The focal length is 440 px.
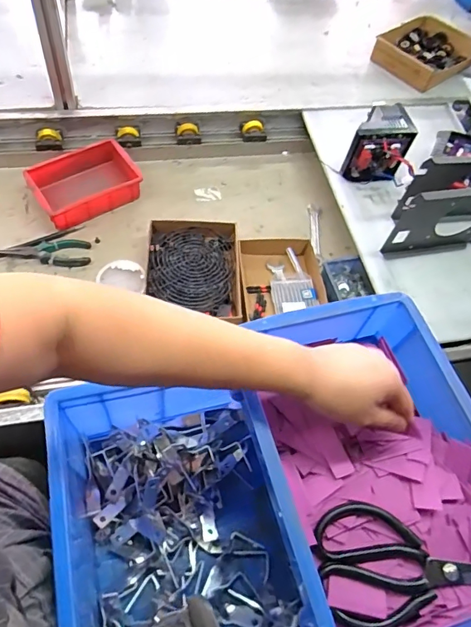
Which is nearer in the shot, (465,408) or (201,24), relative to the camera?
(465,408)

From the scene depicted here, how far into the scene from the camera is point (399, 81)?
1079 millimetres

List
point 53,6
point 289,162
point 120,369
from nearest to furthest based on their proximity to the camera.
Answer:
1. point 120,369
2. point 53,6
3. point 289,162

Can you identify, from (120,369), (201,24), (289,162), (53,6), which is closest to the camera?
(120,369)

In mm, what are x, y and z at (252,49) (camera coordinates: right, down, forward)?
(43, -698, 1147)

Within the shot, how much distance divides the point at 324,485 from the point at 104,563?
27.8 cm

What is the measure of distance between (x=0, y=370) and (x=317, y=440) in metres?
0.288

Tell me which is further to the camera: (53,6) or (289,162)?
(289,162)

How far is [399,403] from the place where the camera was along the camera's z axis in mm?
397

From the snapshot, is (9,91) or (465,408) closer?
(465,408)

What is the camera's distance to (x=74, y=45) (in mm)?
1041

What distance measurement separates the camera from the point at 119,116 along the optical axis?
91.8 cm

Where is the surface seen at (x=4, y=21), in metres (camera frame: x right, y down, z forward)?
(-0.559, -0.708, 1.021)

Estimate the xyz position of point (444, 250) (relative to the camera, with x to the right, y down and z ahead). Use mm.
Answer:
(379, -116, 823)

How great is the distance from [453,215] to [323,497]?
2.191 ft

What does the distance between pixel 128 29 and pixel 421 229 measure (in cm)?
89.5

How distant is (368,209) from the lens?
2.817ft

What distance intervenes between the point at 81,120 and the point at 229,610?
2.926ft

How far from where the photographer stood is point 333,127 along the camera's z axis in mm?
1000

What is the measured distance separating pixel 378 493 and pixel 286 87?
35.81 inches

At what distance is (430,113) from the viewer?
1.040 m

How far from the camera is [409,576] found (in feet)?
1.285

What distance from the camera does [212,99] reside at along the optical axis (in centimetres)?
93.8
